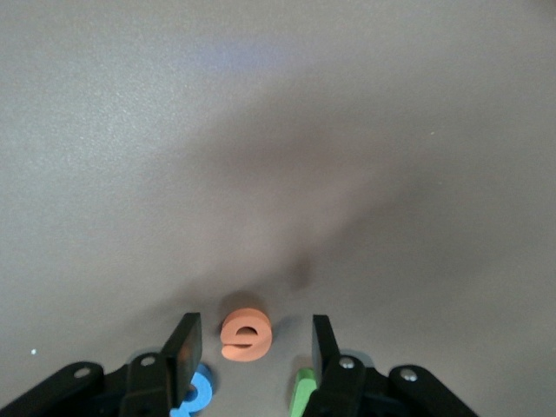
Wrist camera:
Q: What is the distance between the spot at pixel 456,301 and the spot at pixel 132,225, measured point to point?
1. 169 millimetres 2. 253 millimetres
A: 1
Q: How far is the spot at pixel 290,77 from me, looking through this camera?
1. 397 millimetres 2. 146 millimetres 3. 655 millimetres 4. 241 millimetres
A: 2
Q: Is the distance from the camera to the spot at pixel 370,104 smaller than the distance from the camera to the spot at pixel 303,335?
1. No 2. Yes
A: 2
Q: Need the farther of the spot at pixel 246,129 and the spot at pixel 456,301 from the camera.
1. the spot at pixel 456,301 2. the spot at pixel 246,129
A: 1
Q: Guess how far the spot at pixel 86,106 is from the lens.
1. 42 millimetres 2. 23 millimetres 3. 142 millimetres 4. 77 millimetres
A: 3
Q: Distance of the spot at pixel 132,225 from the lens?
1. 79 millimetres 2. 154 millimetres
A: 2
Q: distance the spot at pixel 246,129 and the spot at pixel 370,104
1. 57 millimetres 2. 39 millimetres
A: 1
